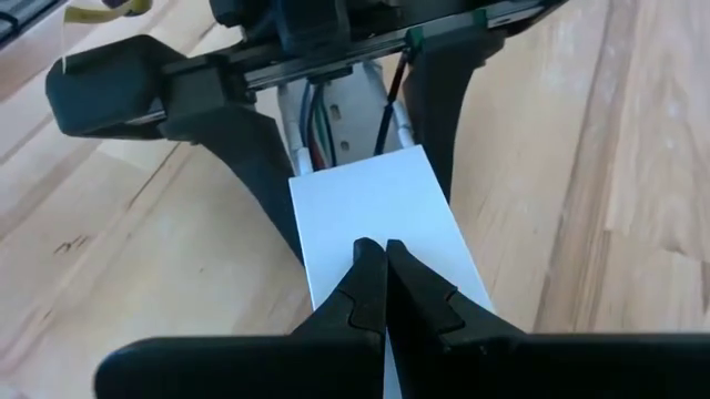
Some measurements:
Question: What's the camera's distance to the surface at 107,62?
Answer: 116 mm

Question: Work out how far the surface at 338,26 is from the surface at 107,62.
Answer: 76 mm

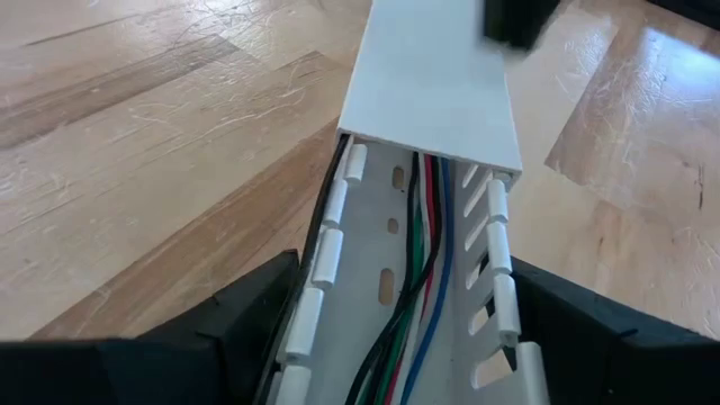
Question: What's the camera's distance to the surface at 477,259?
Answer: 105 mm

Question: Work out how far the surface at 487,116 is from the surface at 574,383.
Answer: 76 mm

